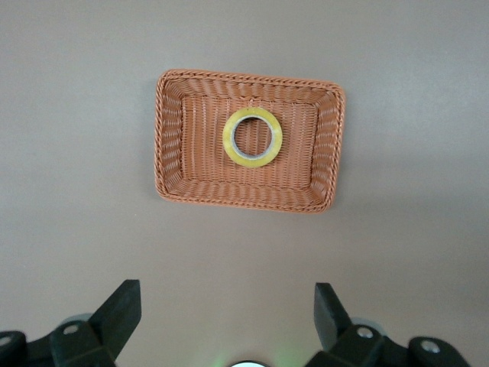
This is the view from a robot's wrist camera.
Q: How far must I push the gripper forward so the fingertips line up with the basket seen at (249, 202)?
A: 412 mm.
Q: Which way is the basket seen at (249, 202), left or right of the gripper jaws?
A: Right.
